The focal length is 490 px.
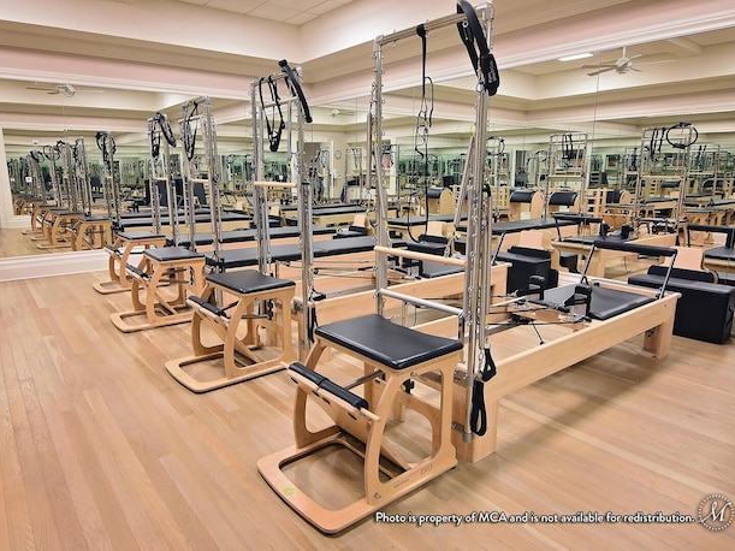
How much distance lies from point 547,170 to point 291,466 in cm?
501

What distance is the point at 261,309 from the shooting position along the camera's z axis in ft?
11.1

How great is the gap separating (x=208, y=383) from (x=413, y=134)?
5.35m

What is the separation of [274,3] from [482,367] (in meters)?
5.06

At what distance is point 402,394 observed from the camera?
6.98 feet

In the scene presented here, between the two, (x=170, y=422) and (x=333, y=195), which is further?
(x=333, y=195)

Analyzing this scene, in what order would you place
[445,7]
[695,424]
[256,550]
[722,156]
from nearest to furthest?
[256,550] → [695,424] → [722,156] → [445,7]

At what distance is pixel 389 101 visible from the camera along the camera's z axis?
676 cm

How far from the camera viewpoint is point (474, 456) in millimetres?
2049

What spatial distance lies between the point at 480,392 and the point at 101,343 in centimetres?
283

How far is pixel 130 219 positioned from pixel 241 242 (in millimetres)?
2304

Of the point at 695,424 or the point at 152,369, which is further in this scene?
the point at 152,369

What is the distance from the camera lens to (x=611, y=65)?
14.4 feet

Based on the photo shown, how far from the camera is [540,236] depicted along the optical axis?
4.89m

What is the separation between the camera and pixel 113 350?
3384mm

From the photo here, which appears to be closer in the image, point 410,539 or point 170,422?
point 410,539

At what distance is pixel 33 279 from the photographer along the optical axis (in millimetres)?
5662

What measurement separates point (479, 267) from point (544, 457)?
0.89 m

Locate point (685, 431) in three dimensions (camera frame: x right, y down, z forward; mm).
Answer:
(1497, 734, 2315)

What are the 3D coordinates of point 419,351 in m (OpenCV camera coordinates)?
(0.18, 0.27, 1.75)

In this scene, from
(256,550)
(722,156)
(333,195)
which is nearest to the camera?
(256,550)

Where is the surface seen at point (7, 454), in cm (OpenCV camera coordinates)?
(-155, 77, 215)

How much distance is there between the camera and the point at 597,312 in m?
2.85
